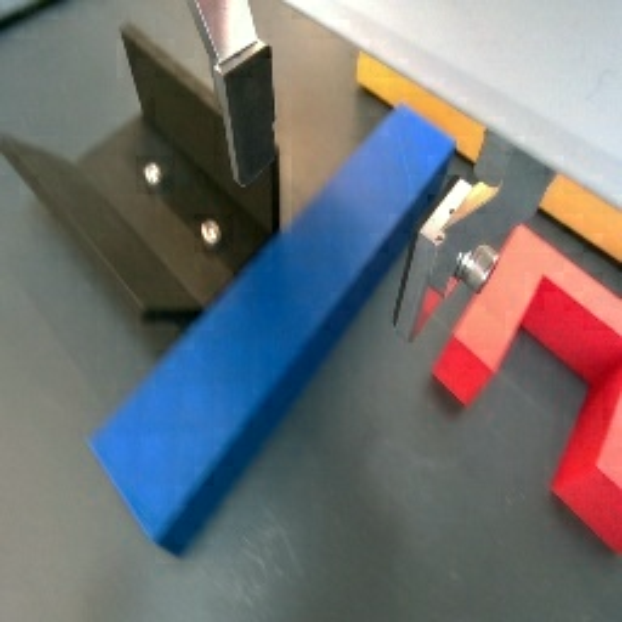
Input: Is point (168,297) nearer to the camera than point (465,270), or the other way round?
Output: Point (465,270).
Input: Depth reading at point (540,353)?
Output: 0.194 meters.
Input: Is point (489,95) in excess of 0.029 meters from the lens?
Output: Yes.
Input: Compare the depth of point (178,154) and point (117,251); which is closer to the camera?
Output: Point (117,251).
